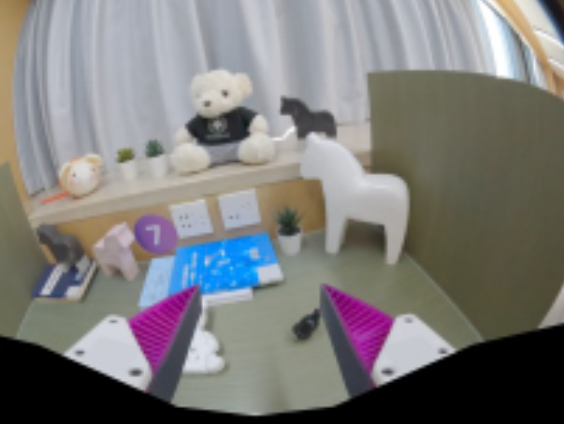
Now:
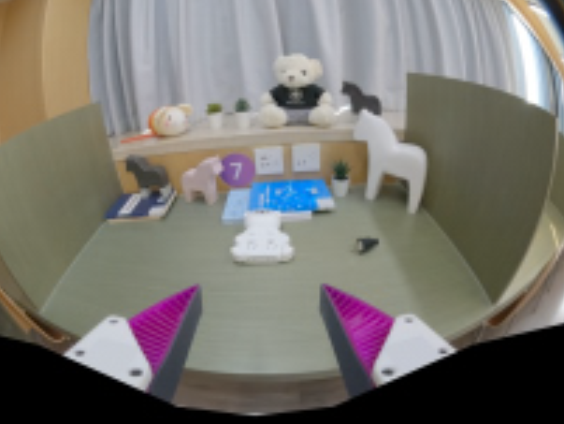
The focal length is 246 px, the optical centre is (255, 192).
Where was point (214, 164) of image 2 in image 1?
[121, 234]
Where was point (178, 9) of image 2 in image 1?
[91, 38]
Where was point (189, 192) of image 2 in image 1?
[105, 266]
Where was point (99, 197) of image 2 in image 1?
[22, 274]
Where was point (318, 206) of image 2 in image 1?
[259, 279]
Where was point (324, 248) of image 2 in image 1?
[269, 347]
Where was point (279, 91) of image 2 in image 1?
[197, 123]
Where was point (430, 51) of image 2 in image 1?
[389, 47]
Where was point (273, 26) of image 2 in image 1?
[195, 42]
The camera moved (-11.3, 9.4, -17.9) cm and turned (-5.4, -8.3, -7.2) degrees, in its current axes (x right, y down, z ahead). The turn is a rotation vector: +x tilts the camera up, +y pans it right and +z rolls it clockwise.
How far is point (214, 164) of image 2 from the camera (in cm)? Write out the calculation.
Match in image 1: (121, 234)
Lens distortion: too large to triangulate
Depth by eye ≈ 70.4 cm
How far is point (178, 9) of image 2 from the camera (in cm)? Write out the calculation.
Match in image 1: (91, 38)
Lens distortion: too large to triangulate
Depth by eye ≈ 82.9 cm
